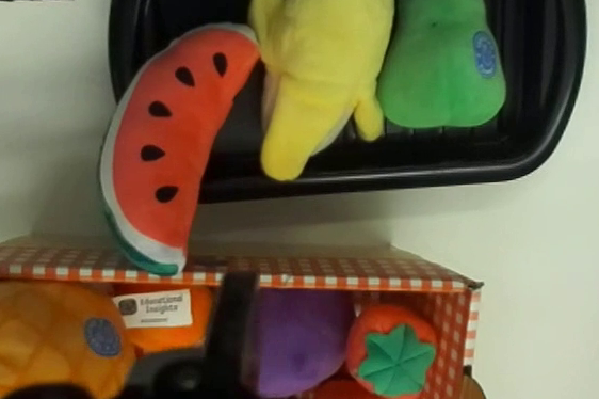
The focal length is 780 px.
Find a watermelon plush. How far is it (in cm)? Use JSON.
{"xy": [171, 113], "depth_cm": 36.3}
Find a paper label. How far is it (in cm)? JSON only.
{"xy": [162, 308], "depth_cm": 41.1}
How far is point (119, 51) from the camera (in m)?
0.403
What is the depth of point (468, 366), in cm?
40.4
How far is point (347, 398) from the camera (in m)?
0.471
